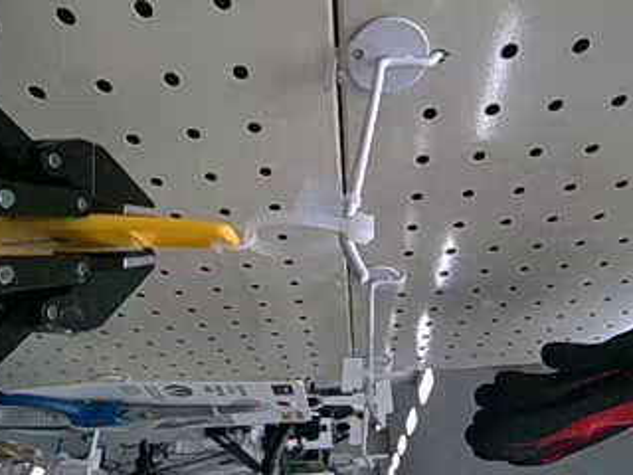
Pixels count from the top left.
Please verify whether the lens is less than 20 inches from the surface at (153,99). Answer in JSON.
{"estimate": true}
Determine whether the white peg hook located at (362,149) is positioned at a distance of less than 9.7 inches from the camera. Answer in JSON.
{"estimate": true}
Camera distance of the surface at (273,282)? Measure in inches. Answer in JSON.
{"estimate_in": 12.4}
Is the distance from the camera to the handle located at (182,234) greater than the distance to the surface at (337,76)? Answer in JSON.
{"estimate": false}
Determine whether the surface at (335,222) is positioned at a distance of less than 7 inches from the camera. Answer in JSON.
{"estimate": true}
